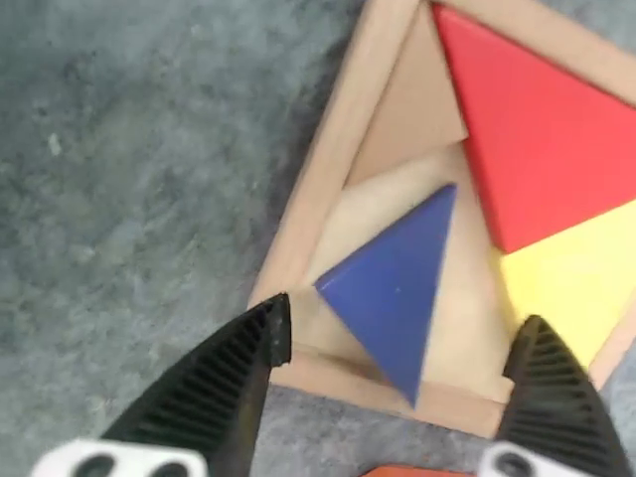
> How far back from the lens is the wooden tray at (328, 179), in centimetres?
I'd say 11.5 centimetres.
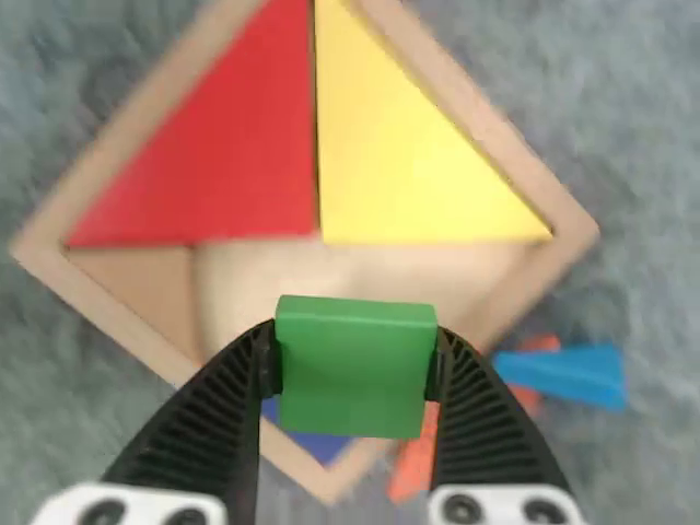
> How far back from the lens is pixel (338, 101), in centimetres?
I'd say 13.4 centimetres.
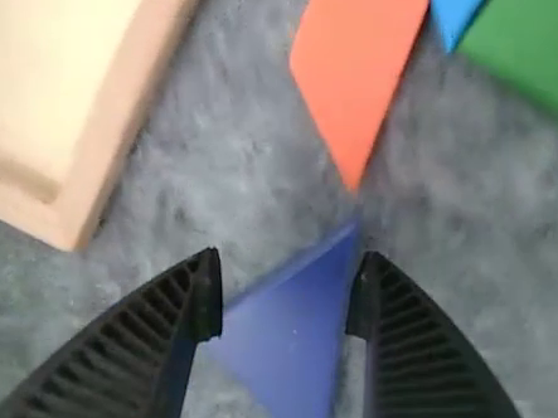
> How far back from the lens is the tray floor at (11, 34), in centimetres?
I'd say 14.5 centimetres.
